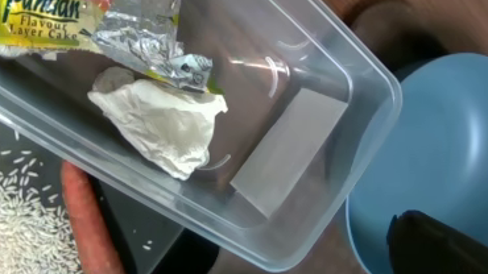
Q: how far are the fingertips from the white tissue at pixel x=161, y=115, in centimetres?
16.8 centimeters
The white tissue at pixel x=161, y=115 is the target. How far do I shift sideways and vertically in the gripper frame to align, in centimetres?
1.5 centimeters to the left / 6.0 centimeters down
